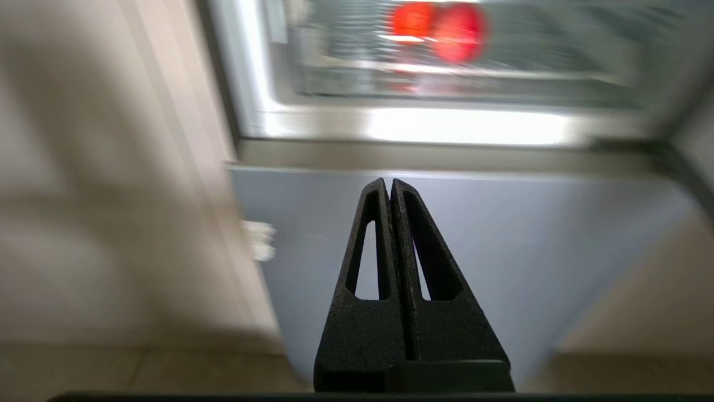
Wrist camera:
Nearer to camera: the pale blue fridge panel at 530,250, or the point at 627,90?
The point at 627,90.
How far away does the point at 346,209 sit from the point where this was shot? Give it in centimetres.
50.5 cm.
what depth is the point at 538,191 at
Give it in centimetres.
47.7 cm.
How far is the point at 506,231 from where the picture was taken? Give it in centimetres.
53.7 cm.
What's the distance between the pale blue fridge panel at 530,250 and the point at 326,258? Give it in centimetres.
33.0 cm.
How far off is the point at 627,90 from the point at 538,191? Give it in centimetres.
16.6 cm.
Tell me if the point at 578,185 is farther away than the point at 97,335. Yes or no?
No.
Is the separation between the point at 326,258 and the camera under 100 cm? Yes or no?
Yes.
